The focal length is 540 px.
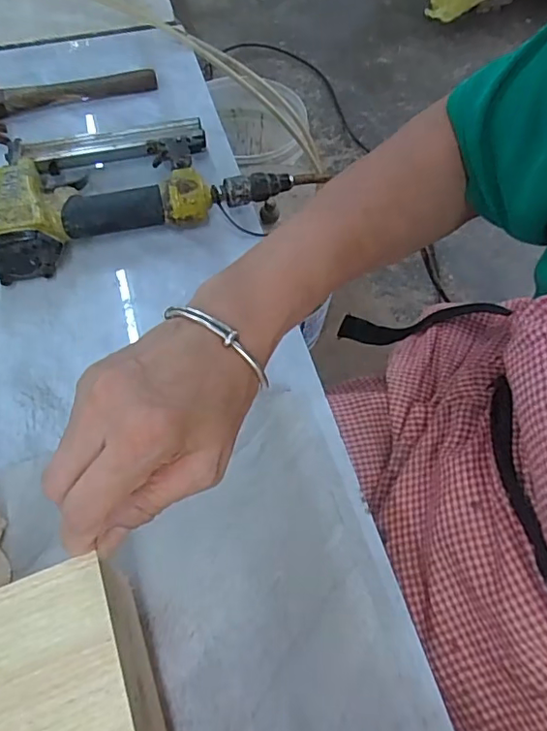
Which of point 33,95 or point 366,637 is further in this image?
point 33,95

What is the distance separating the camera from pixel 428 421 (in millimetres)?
382

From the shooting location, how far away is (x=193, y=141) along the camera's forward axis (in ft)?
1.492

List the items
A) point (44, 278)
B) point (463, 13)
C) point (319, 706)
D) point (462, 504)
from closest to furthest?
point (319, 706), point (462, 504), point (44, 278), point (463, 13)

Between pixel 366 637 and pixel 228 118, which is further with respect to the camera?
pixel 228 118

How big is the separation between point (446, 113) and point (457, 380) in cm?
17.8

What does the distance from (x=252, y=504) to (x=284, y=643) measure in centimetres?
7.0

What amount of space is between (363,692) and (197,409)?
176 millimetres

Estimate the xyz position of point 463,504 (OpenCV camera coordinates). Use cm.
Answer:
(11.0, 7.8, 33.8)

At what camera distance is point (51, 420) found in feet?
1.181

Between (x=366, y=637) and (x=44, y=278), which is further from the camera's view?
(x=44, y=278)

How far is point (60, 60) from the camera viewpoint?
0.575m

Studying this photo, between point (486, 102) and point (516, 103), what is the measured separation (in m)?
0.016

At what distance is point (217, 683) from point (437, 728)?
110 mm

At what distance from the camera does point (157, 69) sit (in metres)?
0.549

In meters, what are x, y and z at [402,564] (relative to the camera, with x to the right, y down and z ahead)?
(0.076, 0.117, 0.353)

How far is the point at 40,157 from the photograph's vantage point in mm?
439

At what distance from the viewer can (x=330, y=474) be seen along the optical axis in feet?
1.145

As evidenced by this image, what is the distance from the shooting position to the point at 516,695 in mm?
306

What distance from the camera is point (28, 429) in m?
0.358

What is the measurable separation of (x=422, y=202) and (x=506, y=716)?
27.1 cm

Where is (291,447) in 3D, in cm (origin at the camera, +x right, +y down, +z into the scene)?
(1.0, 4.8, 35.0)

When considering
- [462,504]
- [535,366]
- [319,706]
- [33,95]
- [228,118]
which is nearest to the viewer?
[535,366]
